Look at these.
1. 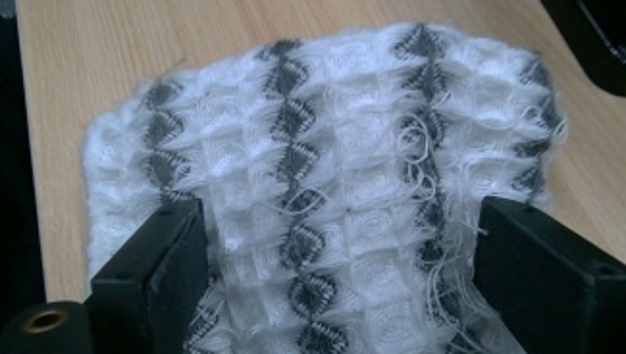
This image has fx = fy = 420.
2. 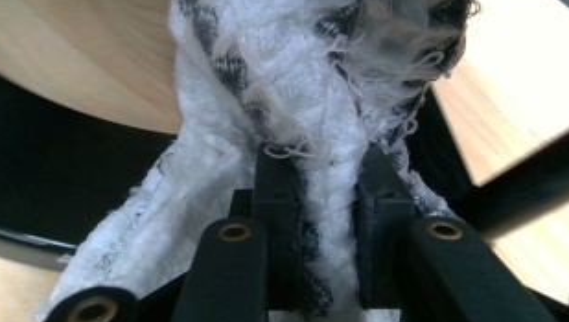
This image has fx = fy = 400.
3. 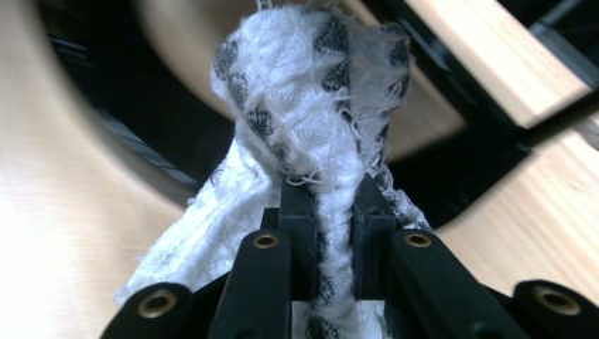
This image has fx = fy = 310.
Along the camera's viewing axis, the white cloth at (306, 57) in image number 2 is 3.2 inches out.
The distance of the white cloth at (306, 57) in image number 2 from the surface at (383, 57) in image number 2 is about 0.8 inches.
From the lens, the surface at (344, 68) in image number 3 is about 3.1 inches away.
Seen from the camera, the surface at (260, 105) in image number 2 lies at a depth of 3.2 inches.
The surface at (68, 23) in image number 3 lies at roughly 5.1 inches from the camera.
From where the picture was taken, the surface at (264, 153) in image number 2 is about 3.5 inches away.
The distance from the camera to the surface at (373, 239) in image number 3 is 2.9 inches.
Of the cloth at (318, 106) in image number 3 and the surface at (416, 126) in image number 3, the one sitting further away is the surface at (416, 126) in image number 3.
